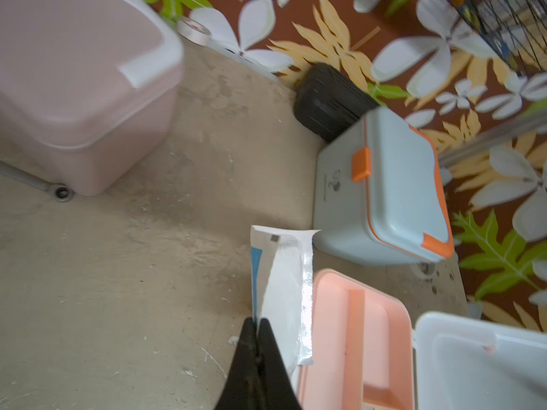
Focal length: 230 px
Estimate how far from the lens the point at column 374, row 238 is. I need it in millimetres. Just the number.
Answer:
329
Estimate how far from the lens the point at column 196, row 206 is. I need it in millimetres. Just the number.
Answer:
340
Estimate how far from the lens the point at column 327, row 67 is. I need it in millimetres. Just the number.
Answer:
509
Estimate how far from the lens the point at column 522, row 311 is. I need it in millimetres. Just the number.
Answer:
601
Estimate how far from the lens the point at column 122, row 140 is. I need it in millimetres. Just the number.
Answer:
220
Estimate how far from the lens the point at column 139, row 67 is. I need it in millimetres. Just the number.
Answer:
190
